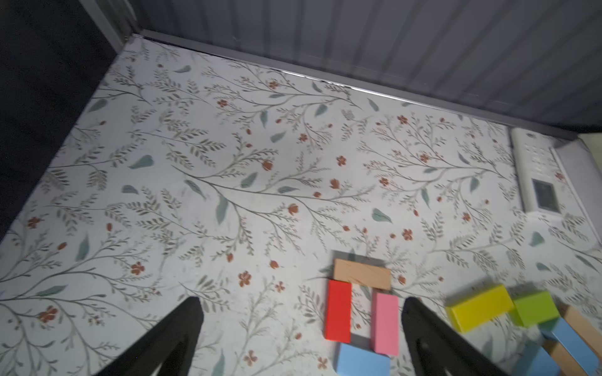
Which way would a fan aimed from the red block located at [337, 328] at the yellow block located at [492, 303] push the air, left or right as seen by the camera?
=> right
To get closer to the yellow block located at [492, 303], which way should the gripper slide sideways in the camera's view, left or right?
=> right
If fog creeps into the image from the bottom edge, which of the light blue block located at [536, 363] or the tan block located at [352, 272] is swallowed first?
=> the light blue block
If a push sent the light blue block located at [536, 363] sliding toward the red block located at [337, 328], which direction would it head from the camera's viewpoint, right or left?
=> left
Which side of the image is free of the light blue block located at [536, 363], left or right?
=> left
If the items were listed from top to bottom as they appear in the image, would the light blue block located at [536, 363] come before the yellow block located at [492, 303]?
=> no
